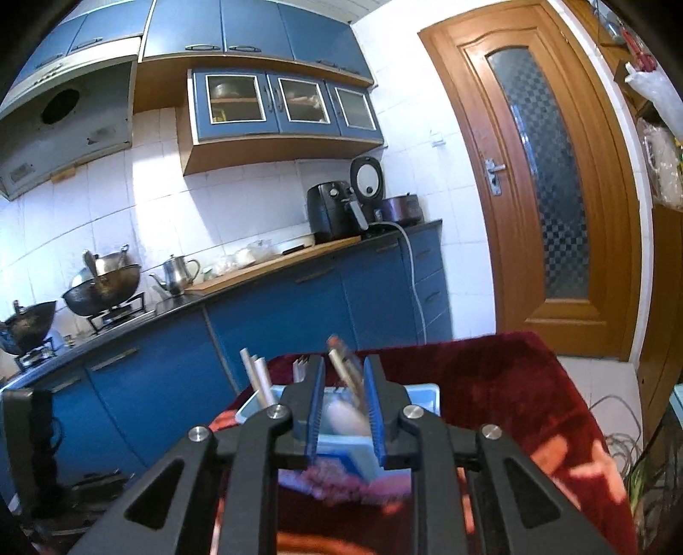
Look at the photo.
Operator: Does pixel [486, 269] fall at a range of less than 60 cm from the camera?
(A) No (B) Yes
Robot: (A) No
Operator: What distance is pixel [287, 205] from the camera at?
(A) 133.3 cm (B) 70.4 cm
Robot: (A) 133.3 cm
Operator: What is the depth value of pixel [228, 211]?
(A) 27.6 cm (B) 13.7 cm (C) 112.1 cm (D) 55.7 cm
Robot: (C) 112.1 cm
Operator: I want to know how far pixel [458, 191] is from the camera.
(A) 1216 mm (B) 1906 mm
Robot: (A) 1216 mm
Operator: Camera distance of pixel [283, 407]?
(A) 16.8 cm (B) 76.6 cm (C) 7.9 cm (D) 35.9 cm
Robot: (C) 7.9 cm
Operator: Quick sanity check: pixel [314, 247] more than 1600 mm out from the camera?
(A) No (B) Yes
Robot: (A) No
